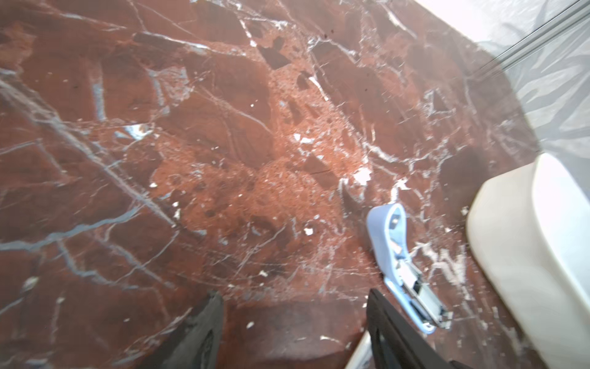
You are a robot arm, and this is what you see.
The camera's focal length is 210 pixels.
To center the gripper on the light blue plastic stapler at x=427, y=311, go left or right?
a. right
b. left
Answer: a. right
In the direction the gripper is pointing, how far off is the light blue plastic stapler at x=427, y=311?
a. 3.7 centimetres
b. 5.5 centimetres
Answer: a. 3.7 centimetres
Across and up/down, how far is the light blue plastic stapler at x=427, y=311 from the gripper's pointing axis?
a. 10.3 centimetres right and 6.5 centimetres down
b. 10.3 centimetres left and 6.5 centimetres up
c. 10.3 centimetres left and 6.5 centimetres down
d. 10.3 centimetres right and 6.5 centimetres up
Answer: a. 10.3 centimetres right and 6.5 centimetres down
